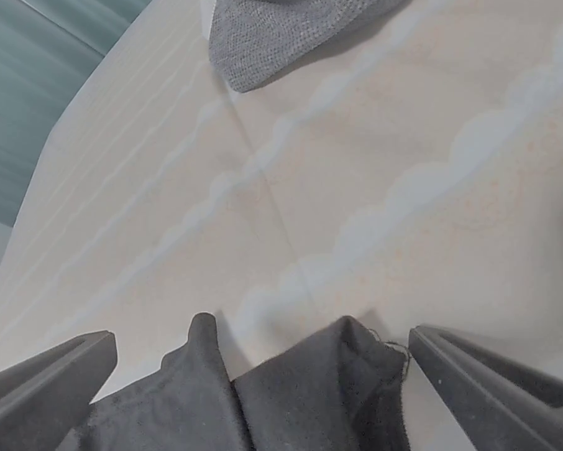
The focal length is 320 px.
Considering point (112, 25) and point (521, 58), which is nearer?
point (521, 58)

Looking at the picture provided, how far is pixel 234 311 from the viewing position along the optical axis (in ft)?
0.490

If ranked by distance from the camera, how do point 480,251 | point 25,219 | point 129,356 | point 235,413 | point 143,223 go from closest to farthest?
1. point 480,251
2. point 235,413
3. point 129,356
4. point 143,223
5. point 25,219

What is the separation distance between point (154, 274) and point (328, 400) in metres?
0.144

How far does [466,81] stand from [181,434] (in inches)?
7.90

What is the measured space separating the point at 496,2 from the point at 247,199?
16.0 cm

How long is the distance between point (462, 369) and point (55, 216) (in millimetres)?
557

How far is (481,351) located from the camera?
75 mm

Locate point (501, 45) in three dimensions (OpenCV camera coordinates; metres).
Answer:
(0.094, -0.071, 0.107)

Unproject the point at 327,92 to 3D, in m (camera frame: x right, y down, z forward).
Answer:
(0.025, -0.069, 0.160)

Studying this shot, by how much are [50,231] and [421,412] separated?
1.770 ft

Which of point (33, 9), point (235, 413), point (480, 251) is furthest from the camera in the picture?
point (33, 9)

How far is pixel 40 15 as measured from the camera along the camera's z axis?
0.984 metres

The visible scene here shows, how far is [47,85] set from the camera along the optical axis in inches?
49.39

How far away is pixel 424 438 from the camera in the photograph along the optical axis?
8.7cm

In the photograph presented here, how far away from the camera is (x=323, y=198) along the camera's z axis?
5.55 inches

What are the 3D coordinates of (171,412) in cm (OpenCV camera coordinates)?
(-5.2, 9.4, 14.6)

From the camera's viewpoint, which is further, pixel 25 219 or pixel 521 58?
pixel 25 219

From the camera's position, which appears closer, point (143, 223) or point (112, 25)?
point (143, 223)

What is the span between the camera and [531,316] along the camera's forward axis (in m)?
0.081

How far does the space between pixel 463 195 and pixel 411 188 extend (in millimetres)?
20

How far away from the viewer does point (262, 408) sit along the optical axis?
0.112 m

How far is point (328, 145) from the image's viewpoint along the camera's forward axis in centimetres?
14.9
